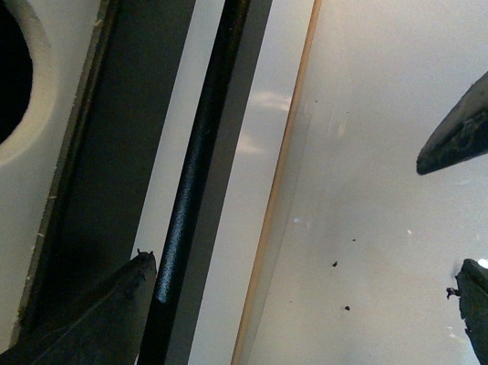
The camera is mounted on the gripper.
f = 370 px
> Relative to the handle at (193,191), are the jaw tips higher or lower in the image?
In the image, the jaw tips appear lower than the handle at (193,191).
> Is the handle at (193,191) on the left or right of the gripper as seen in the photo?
Pretty sure it's left.
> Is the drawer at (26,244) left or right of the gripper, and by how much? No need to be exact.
About 7cm to the left, I think.
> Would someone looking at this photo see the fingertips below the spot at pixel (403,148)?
Yes.
